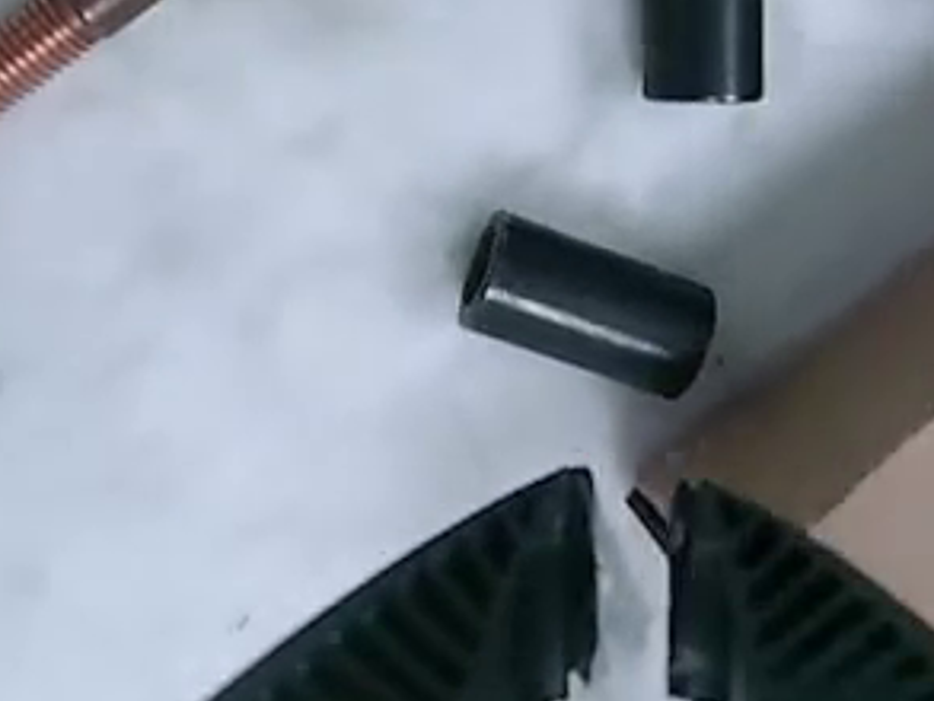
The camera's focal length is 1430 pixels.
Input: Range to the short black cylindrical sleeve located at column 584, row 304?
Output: The short black cylindrical sleeve located at column 584, row 304 appears at a camera distance of 201 millimetres.
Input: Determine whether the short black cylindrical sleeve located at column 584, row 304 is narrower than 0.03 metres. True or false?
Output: true
